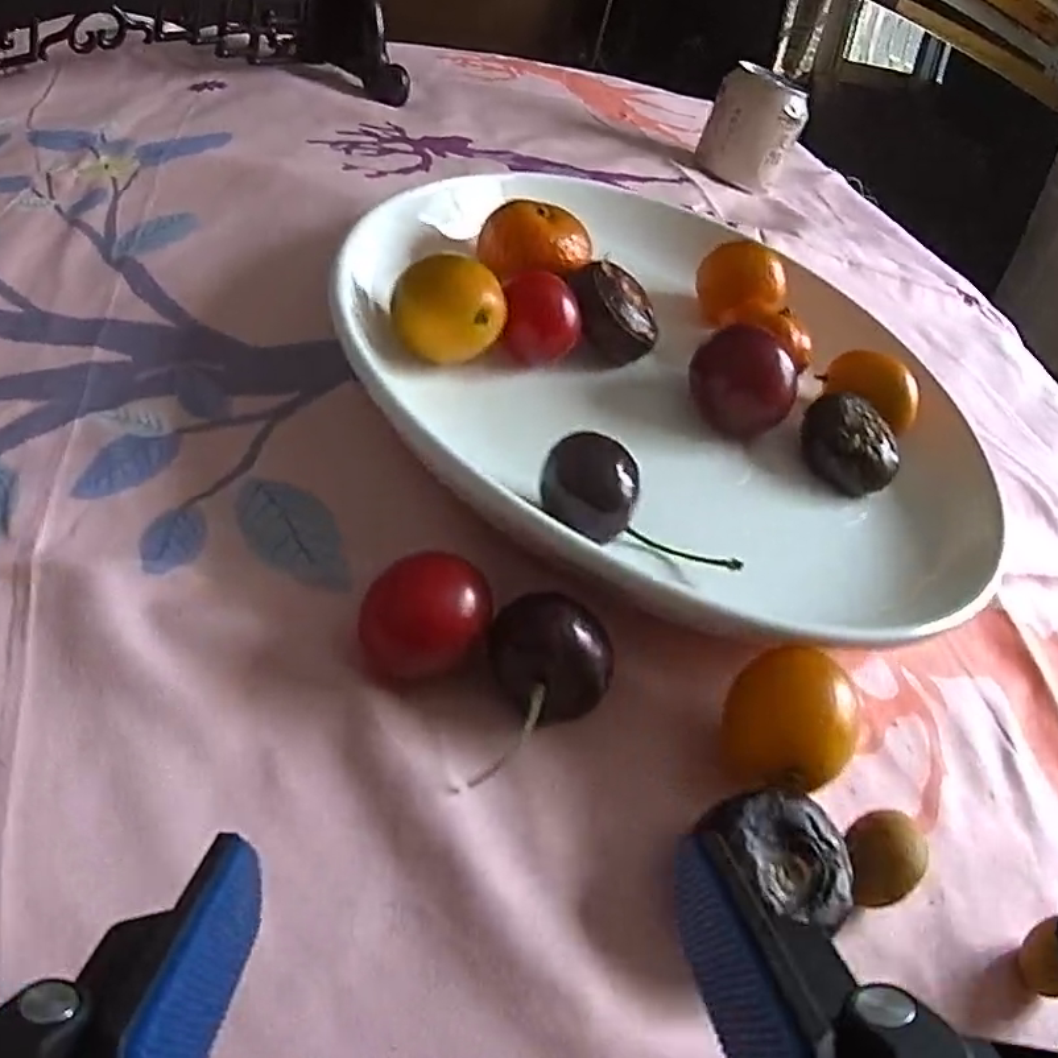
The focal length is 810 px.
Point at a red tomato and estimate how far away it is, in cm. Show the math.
Location: (430, 606)
Edges: (359, 616), (491, 616)
Span in pixels = 491 − 359 = 132 px
Actual span ≈ 3.0 cm
Depth = focal length × actual span / span in pixels = 810 × 3.0 / 132 = 18.4 cm
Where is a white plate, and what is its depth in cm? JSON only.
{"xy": [899, 565], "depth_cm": 25.1}
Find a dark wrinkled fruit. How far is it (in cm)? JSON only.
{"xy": [847, 445], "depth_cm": 25.7}
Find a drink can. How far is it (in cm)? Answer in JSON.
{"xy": [760, 111], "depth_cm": 44.3}
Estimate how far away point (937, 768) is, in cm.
21.3
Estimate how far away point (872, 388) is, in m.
0.28
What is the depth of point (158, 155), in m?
0.33
